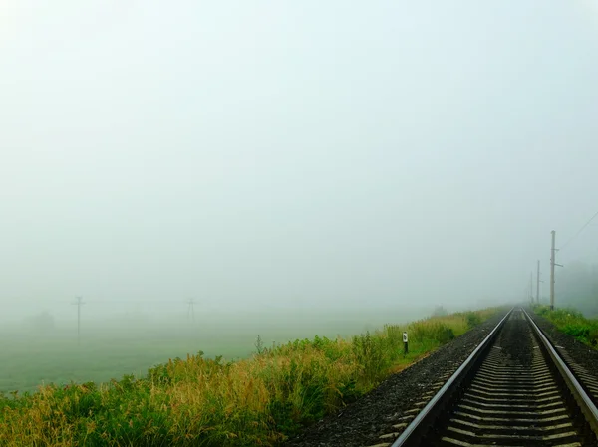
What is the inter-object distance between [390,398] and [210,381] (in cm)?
310

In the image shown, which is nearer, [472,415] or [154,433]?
[154,433]

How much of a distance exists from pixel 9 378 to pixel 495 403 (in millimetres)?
34383

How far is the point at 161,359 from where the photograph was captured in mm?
36031

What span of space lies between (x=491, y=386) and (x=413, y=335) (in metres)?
11.3

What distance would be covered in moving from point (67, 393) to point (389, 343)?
1176 centimetres

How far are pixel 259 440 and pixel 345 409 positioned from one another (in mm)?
2134

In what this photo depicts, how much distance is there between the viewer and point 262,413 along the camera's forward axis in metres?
5.92

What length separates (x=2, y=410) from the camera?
7020mm

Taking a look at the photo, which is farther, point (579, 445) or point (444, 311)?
point (444, 311)

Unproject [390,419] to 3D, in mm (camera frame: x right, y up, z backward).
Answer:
(1237, -2663, -5883)

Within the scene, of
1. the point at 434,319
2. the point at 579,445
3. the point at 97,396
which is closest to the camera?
the point at 579,445

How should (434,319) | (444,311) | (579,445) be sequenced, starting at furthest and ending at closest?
(444,311)
(434,319)
(579,445)

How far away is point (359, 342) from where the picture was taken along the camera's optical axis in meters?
11.9

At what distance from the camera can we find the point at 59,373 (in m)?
31.7

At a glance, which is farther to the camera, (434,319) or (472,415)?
(434,319)

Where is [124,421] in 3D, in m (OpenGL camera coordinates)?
(-1.91, -2.17, -4.75)

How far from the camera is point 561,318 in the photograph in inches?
1299

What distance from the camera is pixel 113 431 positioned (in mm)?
4719

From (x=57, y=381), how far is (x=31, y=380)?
3272 millimetres

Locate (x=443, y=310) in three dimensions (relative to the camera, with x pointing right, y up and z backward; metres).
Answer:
(20.68, -12.45, -62.28)

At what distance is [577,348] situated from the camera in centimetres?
1522

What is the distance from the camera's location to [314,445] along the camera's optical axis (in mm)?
5152
